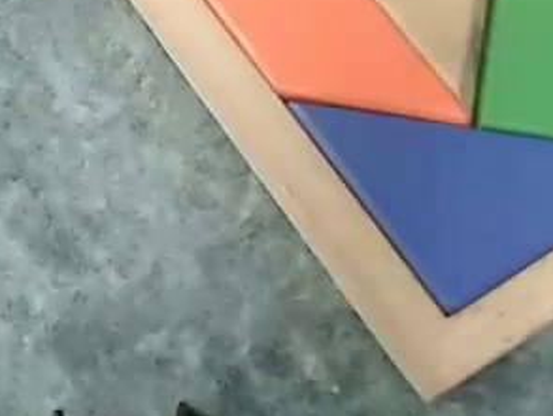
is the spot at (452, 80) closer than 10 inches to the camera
Yes
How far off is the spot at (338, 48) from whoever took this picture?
6.3 inches
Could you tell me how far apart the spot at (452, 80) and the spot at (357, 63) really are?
0.6 inches
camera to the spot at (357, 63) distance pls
6.2 inches
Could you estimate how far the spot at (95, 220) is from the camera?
6.4 inches
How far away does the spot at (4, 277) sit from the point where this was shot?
6.2 inches
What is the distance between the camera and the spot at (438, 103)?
6.2 inches
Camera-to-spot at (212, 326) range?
6.1 inches
